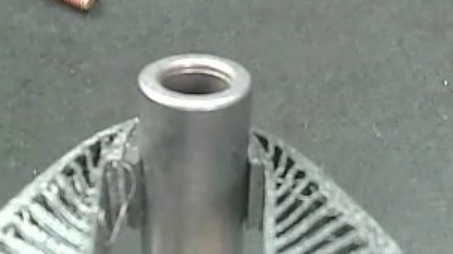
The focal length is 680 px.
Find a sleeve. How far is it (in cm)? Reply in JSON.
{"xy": [193, 169], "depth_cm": 11.6}
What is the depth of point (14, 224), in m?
0.098
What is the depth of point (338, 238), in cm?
9.9
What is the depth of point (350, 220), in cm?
10.0
